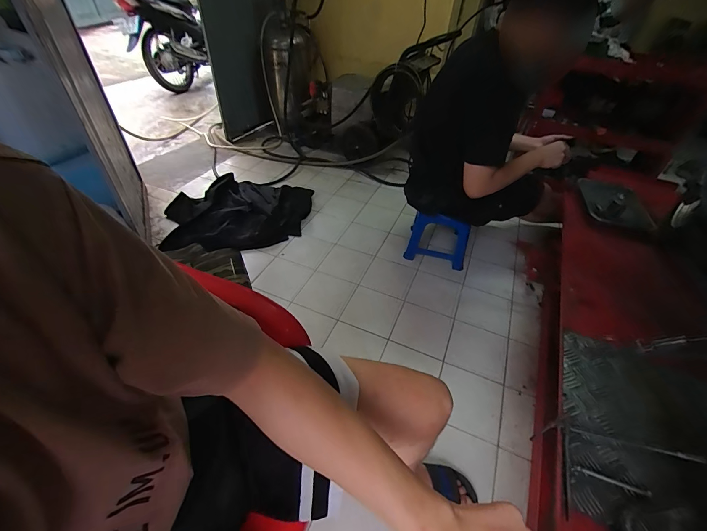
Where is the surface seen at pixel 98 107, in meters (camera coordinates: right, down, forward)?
(-1.170, -0.724, 1.487)

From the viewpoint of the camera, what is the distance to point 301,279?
135.4 cm

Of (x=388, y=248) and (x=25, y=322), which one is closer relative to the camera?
(x=25, y=322)

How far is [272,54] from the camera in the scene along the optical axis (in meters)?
2.15

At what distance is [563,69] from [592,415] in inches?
49.60

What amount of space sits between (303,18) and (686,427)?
2543 millimetres

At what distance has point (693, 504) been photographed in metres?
0.52

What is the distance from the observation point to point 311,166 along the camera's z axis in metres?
2.06

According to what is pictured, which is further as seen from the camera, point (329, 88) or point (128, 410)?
point (329, 88)

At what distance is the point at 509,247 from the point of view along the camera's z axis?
1.58 metres

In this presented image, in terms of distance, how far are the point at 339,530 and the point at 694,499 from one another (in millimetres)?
670

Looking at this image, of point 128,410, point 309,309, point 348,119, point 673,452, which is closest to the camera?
point 128,410

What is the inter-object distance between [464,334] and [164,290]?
1.11 meters

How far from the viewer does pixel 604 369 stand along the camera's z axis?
0.76 m

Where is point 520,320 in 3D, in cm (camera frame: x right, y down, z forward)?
(64.0, 21.2, 124.1)

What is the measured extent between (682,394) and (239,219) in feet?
5.16

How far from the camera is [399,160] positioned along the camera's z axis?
2045 mm

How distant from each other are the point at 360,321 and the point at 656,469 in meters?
0.82

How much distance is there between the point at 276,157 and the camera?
215.4 cm

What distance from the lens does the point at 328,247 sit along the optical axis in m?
1.51

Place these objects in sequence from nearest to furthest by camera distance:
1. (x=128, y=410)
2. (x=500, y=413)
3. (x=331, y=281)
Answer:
(x=128, y=410), (x=500, y=413), (x=331, y=281)

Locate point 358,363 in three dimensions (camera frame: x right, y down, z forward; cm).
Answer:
(0.7, 14.7, 48.4)

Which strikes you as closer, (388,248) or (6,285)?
(6,285)
